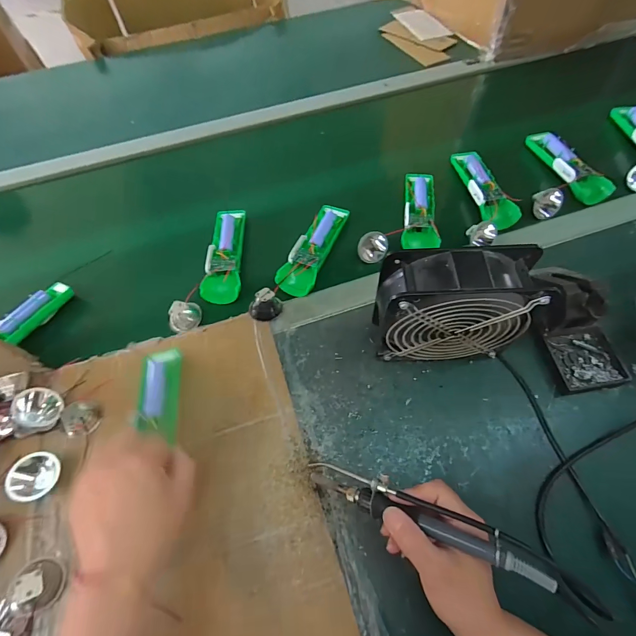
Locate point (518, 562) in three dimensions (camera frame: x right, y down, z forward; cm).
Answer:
(13.9, 17.0, 25.1)

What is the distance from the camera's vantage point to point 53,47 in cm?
183.8

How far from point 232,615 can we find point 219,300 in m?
0.326

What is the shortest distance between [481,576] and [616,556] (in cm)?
13.9

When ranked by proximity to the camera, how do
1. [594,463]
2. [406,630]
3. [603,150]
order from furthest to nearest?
[603,150]
[594,463]
[406,630]

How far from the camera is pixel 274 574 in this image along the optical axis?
328 millimetres

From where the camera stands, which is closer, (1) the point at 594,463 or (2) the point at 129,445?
(2) the point at 129,445

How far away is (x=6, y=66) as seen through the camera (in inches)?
33.45

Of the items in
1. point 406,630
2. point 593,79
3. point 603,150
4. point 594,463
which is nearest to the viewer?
point 406,630

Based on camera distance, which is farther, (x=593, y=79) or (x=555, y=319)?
(x=593, y=79)

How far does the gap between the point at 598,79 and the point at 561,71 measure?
0.069 meters

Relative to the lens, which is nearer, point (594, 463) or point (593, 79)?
point (594, 463)

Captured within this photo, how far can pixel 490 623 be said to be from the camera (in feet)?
0.881

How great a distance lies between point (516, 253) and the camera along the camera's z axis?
12.78 inches

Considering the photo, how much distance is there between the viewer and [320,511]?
0.352 meters

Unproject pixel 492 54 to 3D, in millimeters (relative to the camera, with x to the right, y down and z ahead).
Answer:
(306, -463, 624)

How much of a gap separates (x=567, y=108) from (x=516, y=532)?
75.8 cm

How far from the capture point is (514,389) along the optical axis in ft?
1.316

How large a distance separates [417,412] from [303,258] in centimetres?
23.8

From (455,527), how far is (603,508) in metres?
0.376

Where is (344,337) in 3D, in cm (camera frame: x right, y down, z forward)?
(3.3, 2.4, 44.6)

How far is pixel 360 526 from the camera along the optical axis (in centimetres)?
34.9

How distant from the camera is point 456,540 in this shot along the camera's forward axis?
0.891ft
